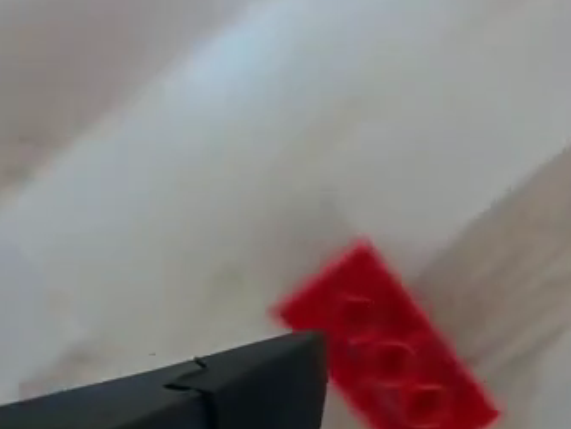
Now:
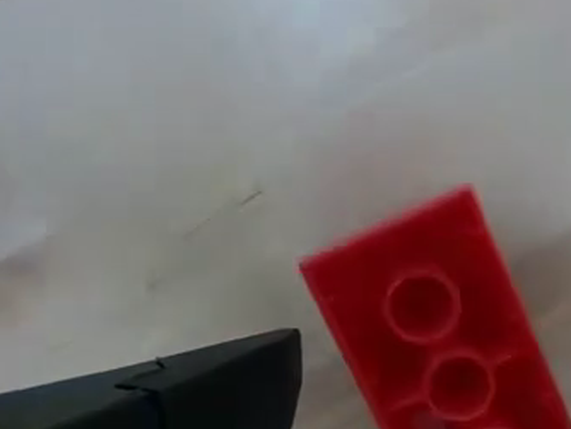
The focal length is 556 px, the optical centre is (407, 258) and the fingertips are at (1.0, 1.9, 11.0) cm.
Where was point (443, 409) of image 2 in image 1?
[385, 380]
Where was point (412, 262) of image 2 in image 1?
[344, 294]
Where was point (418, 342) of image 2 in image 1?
[360, 343]
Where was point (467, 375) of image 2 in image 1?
[398, 357]
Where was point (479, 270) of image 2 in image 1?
[387, 291]
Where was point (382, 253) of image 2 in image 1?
[324, 293]
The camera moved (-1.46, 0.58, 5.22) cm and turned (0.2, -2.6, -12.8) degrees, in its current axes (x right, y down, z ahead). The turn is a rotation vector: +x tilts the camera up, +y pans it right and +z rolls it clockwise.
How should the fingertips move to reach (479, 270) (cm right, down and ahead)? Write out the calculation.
In image 1: (387, 291)
Lens distortion: small
Corrected for the turn = (387, 291) rotated by (-0.2, 2.6, 12.8) degrees = (405, 290)
Shift in x = 405 − 479 = -74 px
Pixels from centre = 405 − 407 = -2 px
Depth = (focal length × move right − pixels from centre × move ahead) / shift = (556 × (-1.46) − (-2) × 5.22) / (-74) = (-811.76 − (-10.44)) / (-74) = -801.32 / (-74) = 10.8 cm
Right of the camera = (x − centre x) × depth / focal length = (479 − 407) × 10.8 / 556 = 1.4 cm
Down from the camera = (y − centre y) × depth / focal length = (270 − 258) × 10.8 / 556 = 0.2 cm
Offset = (right, down, depth) − fingertips = (1.4, 0.2, 10.8) − (1.0, 1.9, 11.0) = (0.4, -1.7, -0.2) cm
If I closed now, would that point be between the fingertips? maybe
